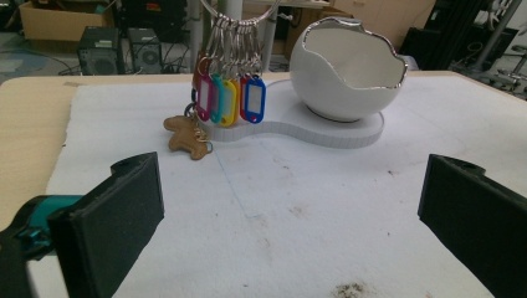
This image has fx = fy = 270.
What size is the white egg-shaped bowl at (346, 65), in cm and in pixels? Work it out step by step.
True span ≈ 12.6 cm
Edge pixels: (297, 40), (390, 102)
Span in the image = sqrt((390 - 297)^2 + (102 - 40)^2) = 112 px
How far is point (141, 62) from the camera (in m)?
1.530
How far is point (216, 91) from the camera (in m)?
0.253
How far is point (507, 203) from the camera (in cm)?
6.3
